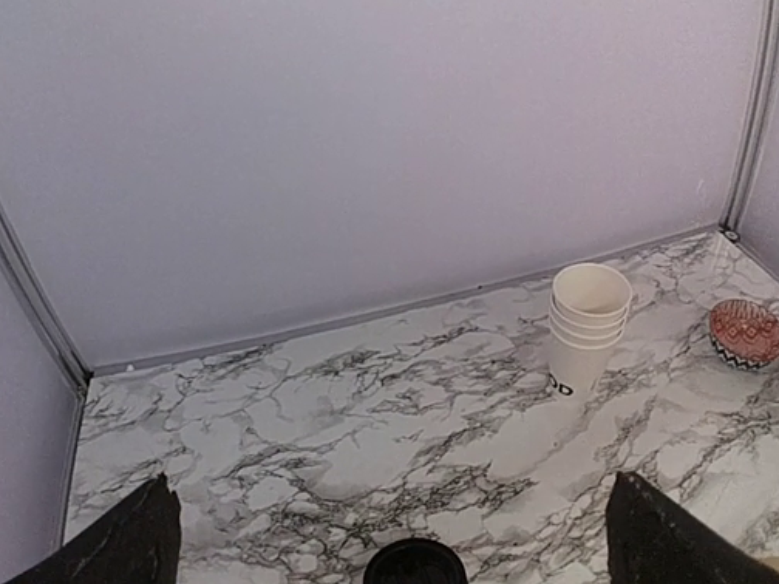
- How far does the hand need to go straight ahead to be even with the black plastic lid? Round it.
- 19 cm
- Left or right of the gripper: the black plastic lid?
- right
- Is it an upward or downward move in the gripper's image to point at the black plastic lid?
- down
